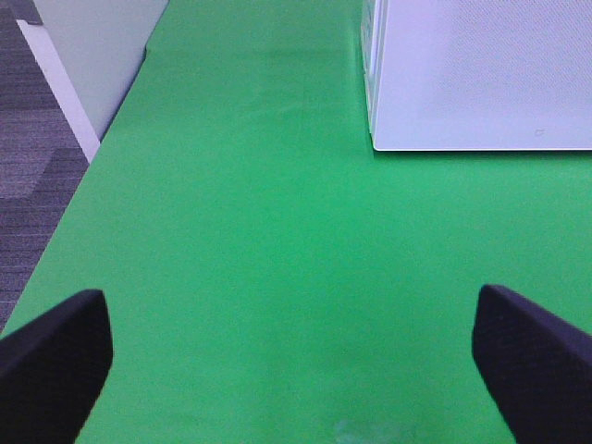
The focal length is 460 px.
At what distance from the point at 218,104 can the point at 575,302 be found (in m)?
0.469

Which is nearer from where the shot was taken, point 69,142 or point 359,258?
point 359,258

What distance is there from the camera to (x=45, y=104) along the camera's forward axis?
2097 millimetres

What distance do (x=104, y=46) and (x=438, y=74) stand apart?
1.439 ft

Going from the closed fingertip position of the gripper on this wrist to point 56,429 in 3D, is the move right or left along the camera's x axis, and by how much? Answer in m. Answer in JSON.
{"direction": "left", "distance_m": 0.049}

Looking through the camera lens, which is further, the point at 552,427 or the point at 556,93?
the point at 556,93

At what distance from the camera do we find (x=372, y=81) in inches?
19.79

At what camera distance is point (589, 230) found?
0.446m

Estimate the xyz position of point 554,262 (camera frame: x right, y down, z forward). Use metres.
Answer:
(0.240, 0.056, 0.425)

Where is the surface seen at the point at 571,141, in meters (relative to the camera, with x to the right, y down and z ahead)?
(0.298, -0.065, 0.495)

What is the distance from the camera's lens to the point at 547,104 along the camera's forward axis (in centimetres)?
46.5

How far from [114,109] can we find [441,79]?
17.40 inches

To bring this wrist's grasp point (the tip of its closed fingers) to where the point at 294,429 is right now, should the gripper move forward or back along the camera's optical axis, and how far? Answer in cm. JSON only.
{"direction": "forward", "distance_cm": 22.0}

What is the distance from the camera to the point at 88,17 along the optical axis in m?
0.579

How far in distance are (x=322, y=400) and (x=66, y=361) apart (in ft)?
0.951

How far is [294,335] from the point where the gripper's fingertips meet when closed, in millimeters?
283

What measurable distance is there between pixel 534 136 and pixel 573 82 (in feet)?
0.221

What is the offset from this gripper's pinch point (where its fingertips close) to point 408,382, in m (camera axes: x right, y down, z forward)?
(0.089, 0.110, 0.239)

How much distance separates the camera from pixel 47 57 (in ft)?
1.727

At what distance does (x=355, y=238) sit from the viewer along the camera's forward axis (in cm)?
45.8

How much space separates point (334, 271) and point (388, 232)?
73mm

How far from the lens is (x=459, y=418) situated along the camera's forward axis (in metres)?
0.340

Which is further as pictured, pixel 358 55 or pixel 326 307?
pixel 358 55

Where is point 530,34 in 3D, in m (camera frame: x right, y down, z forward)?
(0.213, -0.151, 0.416)

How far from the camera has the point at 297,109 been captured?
1.989 ft

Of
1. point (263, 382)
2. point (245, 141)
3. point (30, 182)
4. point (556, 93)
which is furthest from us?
point (30, 182)

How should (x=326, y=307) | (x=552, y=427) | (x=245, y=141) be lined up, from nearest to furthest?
(x=552, y=427), (x=326, y=307), (x=245, y=141)
